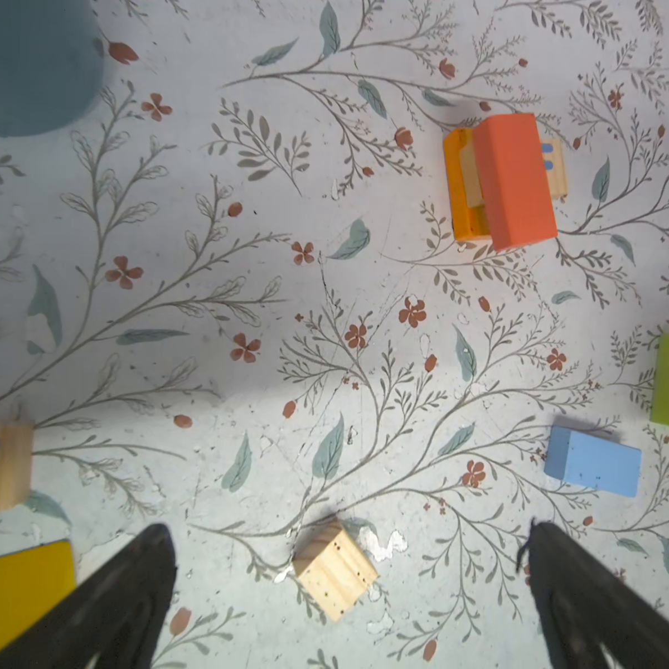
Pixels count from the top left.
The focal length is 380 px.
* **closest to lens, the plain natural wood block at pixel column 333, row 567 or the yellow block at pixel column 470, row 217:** plain natural wood block
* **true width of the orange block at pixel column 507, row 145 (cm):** 3.3
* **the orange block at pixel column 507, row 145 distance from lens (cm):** 18.5
